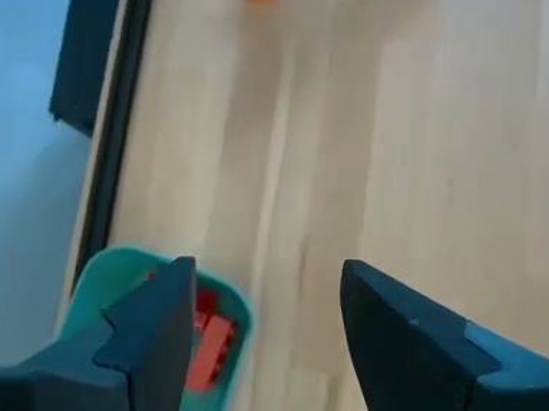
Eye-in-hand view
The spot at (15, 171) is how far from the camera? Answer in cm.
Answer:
137.4 centimeters.
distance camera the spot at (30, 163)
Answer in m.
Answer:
1.372 meters.
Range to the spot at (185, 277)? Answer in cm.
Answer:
9.2 centimeters.
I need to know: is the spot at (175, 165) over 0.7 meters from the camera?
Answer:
No.
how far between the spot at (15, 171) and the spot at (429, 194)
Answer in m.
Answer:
1.338 meters.
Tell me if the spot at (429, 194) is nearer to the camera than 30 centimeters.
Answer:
No.
